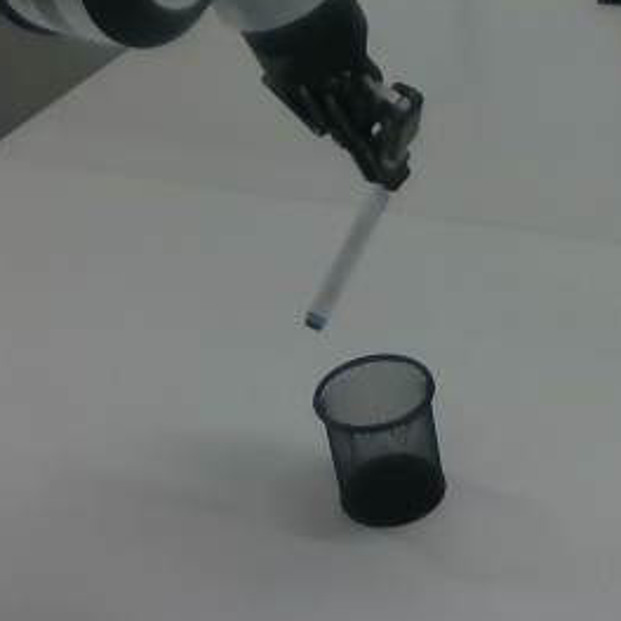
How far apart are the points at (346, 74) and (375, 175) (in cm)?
12.6
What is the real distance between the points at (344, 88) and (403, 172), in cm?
9.8
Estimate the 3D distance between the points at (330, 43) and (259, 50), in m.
0.045
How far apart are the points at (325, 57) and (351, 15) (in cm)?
3.1
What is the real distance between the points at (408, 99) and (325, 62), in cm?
6.0
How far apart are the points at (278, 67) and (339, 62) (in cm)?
3.8
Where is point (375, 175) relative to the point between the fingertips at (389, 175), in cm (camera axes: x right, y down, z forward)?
-1.0, 0.0, 0.2
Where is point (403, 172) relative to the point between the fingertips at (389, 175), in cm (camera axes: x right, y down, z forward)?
1.0, 0.0, -2.0
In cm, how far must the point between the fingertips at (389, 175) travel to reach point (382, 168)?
3.1
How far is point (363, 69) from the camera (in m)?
0.908
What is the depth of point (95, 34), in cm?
76.1
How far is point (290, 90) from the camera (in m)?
0.982
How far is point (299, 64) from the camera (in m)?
0.887
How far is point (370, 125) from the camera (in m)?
0.954
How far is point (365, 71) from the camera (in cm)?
91.3
